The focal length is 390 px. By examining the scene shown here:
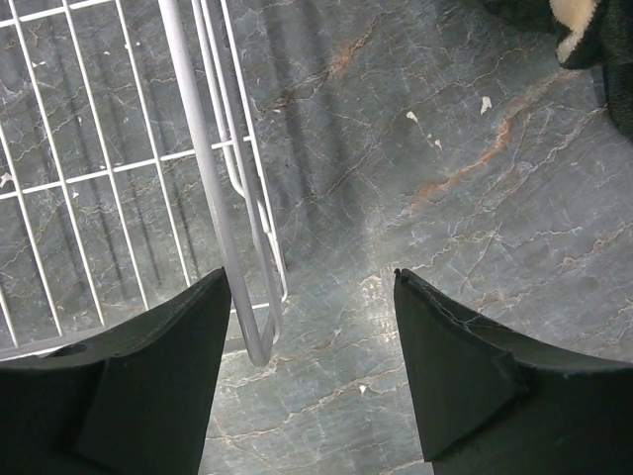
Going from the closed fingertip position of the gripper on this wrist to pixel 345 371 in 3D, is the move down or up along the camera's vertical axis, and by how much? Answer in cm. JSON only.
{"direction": "down", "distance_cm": 7.5}

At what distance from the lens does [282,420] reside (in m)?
0.272

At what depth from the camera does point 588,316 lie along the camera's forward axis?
262mm

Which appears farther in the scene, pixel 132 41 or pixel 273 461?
pixel 273 461

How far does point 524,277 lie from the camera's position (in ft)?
0.849

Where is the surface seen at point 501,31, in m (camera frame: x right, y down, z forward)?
(0.116, -0.130, 0.239)

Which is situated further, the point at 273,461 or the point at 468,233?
the point at 273,461

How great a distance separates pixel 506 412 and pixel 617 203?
0.845ft

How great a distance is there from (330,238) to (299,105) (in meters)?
0.088

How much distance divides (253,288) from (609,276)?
24.1 centimetres

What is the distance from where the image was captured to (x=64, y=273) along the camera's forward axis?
0.259 meters

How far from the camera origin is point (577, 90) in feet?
0.798

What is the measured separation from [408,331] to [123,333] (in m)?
0.085

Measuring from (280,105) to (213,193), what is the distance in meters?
0.151

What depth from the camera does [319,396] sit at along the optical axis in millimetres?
270

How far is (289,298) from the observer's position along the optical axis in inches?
10.28

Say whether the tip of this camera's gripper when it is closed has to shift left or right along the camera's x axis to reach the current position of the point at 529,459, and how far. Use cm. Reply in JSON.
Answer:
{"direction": "right", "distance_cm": 3.7}

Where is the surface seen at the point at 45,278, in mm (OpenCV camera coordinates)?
(-183, 27, 258)

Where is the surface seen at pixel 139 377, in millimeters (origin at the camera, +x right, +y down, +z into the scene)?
(-33, 26, 72)

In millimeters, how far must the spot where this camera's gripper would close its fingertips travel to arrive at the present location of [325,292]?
113

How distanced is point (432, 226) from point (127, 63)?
0.222 meters

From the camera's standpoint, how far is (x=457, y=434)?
3.36 inches

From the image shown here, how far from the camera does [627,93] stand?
0.224 m

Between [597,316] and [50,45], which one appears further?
[597,316]

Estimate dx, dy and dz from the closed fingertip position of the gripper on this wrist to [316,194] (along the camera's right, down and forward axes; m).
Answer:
(0.002, -0.046, 0.103)
